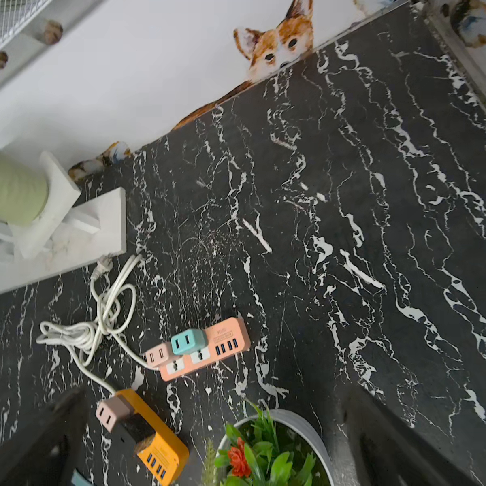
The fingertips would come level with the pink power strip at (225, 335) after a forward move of 10.5 inches.
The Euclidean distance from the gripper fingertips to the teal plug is 12.9 inches.
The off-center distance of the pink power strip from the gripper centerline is 0.5 inches to the right.
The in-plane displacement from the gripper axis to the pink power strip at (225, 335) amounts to 0.5 inches to the right and 8.8 inches down.
